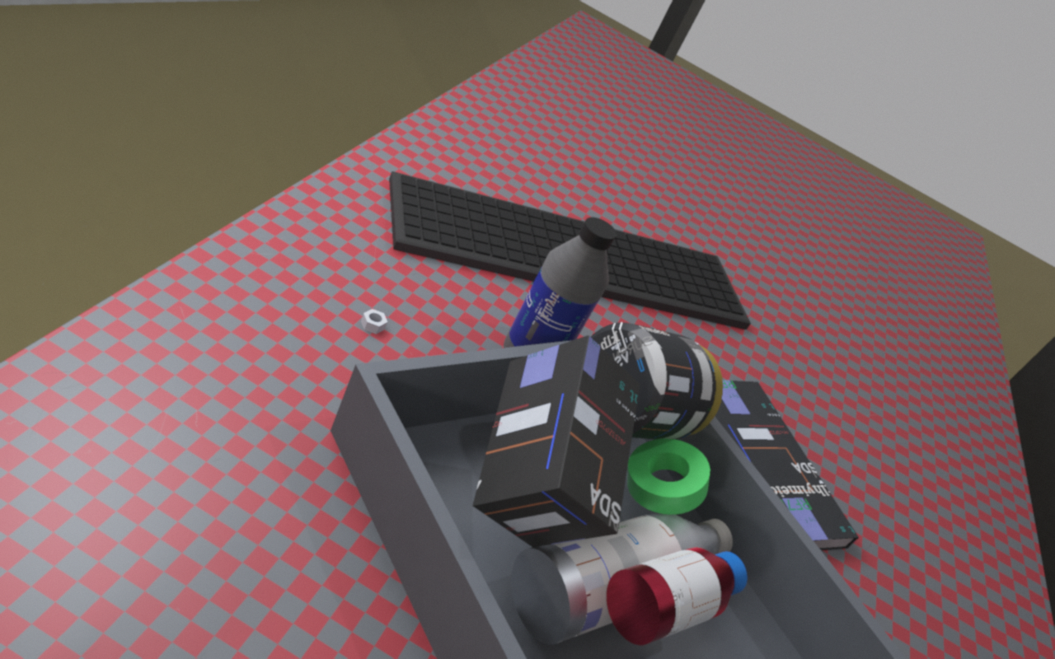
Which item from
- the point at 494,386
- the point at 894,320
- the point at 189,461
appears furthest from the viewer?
the point at 894,320

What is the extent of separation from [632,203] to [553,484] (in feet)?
2.307

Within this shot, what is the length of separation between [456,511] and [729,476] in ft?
0.776

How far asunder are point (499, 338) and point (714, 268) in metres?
0.366

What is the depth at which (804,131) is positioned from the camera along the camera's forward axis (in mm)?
4682

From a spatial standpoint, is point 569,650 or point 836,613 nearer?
point 569,650

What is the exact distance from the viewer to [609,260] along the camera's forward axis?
1010mm

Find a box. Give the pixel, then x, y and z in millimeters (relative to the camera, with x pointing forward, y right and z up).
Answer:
(560, 446), at (552, 21, -74)

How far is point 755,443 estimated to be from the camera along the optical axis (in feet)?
2.795

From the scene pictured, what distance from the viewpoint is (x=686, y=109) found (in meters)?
1.519

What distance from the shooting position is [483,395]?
28.83 inches

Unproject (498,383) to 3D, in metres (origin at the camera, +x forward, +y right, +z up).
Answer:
(0.730, -0.024, -0.045)

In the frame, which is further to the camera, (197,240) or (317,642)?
(197,240)

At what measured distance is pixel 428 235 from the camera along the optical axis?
89.9cm

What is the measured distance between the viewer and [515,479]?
56.1 centimetres

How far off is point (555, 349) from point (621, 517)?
7.54 inches

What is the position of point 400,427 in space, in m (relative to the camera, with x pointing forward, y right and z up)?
(0.608, -0.088, -0.068)

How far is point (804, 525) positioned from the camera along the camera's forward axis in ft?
2.588
